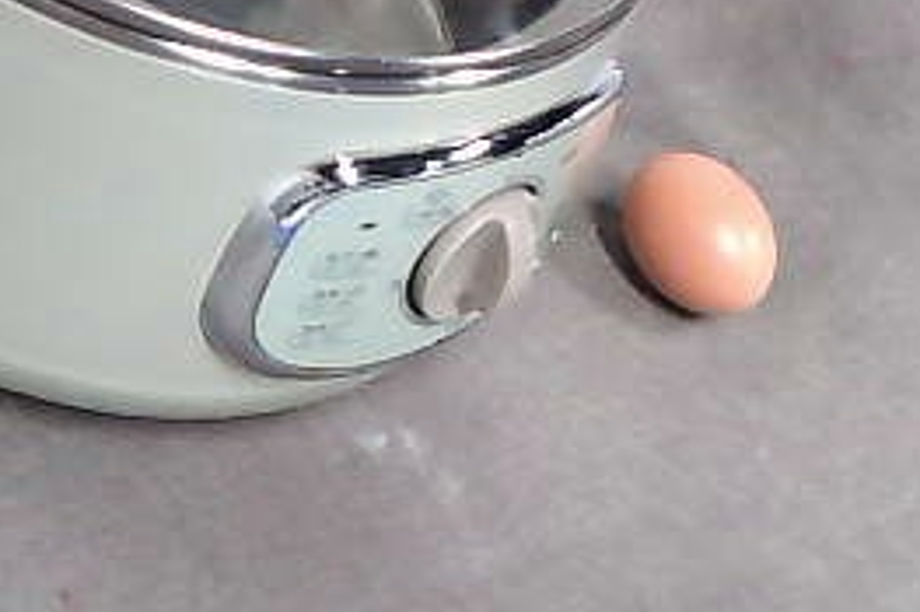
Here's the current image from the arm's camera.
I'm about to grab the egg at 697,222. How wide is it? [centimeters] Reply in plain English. Measured across, the egg at 697,222 comes to 5.8 cm.
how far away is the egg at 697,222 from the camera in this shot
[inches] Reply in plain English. In this image, the depth of the egg at 697,222 is roughly 20.2 in.
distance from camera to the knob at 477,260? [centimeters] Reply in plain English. The estimated depth of the knob at 477,260 from the camera is 38.3 cm.
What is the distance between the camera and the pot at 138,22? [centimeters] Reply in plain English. The distance from the camera to the pot at 138,22 is 29.9 cm.
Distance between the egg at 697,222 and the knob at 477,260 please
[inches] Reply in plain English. Going straight from the egg at 697,222 to the knob at 477,260 covers 6.1 in.
